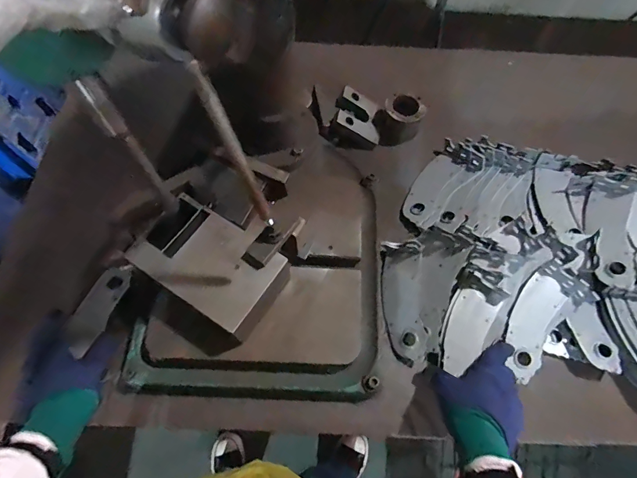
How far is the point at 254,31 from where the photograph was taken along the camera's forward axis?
0.500 meters

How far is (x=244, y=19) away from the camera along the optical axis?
480mm

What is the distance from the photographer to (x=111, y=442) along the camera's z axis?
115.5 cm

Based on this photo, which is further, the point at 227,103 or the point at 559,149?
the point at 559,149

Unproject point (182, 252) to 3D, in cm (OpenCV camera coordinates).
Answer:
(-17.9, 1.8, 52.1)

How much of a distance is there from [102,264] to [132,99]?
303 millimetres

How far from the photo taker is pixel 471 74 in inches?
33.94

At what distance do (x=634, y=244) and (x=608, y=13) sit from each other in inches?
39.09

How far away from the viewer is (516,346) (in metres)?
0.585

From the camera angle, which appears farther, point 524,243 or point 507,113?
point 507,113

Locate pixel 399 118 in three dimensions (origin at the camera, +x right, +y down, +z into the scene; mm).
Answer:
(152, -226, 729)

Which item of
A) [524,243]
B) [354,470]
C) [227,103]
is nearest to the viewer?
[227,103]

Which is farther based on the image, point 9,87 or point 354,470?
point 354,470

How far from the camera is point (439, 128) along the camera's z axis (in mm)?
838

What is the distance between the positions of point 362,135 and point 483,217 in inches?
10.59

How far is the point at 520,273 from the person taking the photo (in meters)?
0.617

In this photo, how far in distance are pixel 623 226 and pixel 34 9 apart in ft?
2.445

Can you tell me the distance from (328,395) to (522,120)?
0.682 metres

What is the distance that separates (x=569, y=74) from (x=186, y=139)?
81.1 cm

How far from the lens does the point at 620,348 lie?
58.3 centimetres

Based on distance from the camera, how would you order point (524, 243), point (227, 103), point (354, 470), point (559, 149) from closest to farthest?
point (227, 103) < point (524, 243) < point (559, 149) < point (354, 470)

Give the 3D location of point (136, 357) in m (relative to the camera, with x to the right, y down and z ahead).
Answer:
(-0.263, 0.172, 0.575)

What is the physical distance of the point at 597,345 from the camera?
580 mm
